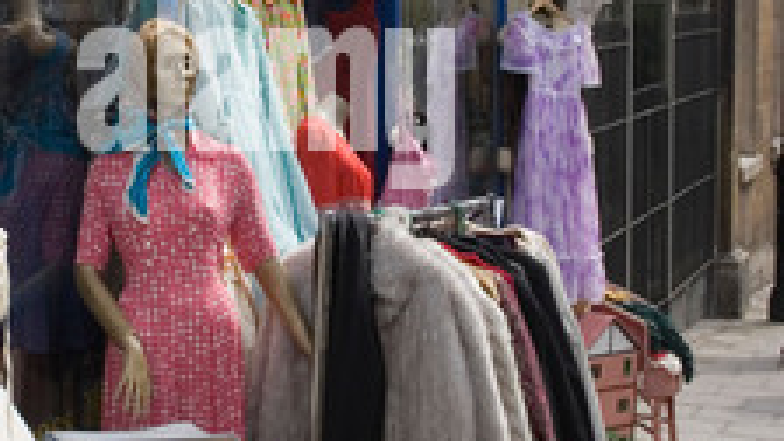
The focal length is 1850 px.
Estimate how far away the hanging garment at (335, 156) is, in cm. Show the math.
Edges: (317, 114), (350, 207)
Physical span ≈ 33.7 cm
Span in the image = √((350 - 317)² + (207 - 114)²) = 99 px
Depth = focal length × physical span / span in the image = 1850 × 33.7 / 99 = 629.7 cm
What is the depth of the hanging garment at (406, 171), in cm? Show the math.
Edges: (406, 123), (394, 208)
Physical span ≈ 35.3 cm
Span in the image = √((406 - 394)² + (208 - 123)²) = 86 px
Depth = focal length × physical span / span in the image = 1850 × 35.3 / 86 = 759.4 cm
